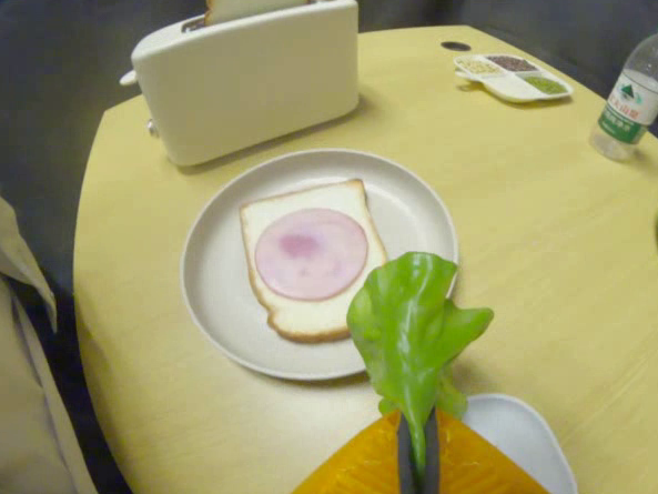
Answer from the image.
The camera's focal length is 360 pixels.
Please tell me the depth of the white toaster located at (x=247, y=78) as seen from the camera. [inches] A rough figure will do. Roughly 12 in.
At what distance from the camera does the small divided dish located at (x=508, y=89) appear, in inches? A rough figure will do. Approximately 16 in.
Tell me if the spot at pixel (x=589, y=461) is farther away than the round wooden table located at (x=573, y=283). No
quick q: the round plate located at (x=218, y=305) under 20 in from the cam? Yes
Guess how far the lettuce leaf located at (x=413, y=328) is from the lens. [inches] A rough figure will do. Approximately 5 in.
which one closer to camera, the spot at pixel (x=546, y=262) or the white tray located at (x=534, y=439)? The white tray located at (x=534, y=439) is closer to the camera.
